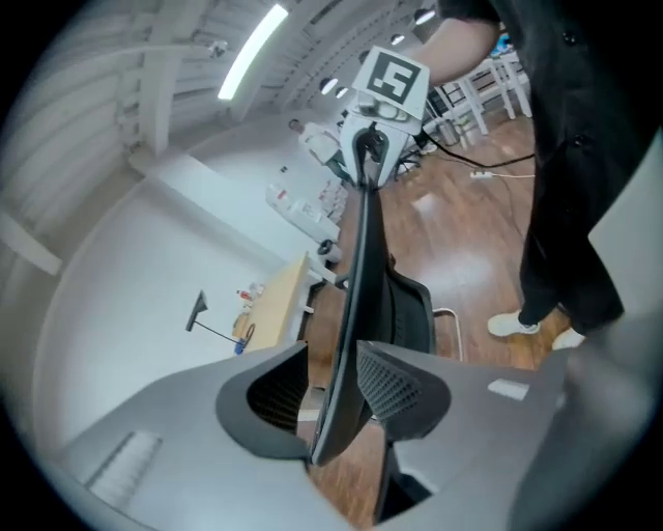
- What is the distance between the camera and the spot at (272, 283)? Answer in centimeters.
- 129.3 cm
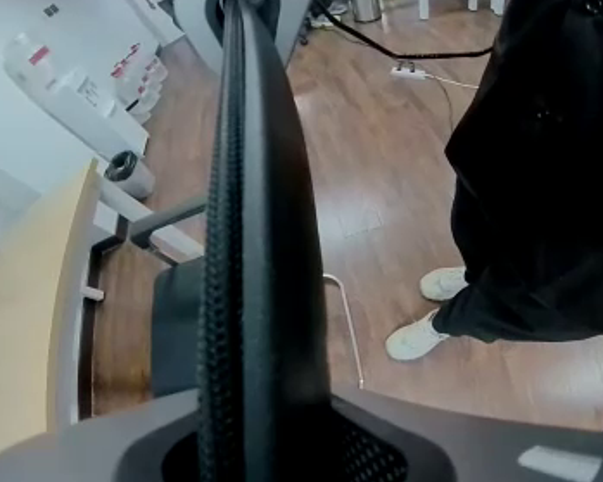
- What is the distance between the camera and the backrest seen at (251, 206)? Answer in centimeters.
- 6.3 cm
